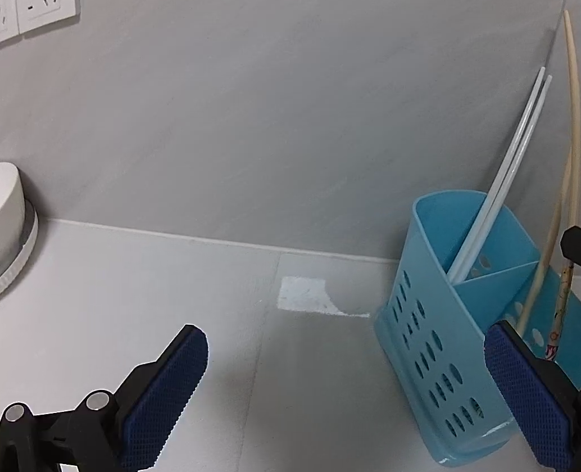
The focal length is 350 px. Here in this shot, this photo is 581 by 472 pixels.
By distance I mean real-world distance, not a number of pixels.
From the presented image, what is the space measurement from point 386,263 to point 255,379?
17.2cm

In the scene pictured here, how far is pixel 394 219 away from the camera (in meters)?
0.30

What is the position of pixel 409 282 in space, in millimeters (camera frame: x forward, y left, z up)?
(215, -77, -31)

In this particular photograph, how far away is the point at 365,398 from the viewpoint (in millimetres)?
238

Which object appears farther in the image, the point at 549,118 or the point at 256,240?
the point at 256,240

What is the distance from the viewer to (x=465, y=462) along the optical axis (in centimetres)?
18.8

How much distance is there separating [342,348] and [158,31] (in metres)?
0.29

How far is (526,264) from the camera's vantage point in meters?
0.17

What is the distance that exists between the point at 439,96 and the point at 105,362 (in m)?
0.34

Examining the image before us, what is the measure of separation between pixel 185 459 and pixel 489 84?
0.35 metres

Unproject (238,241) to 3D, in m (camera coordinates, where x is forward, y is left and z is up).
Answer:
(0.348, 0.053, -0.005)

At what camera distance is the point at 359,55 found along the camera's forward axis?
210 millimetres

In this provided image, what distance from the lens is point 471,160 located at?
9.73 inches

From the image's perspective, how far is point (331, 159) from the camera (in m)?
0.27

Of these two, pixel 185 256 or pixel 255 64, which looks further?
pixel 185 256

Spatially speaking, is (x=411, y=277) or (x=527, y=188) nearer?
(x=411, y=277)

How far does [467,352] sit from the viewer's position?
151mm
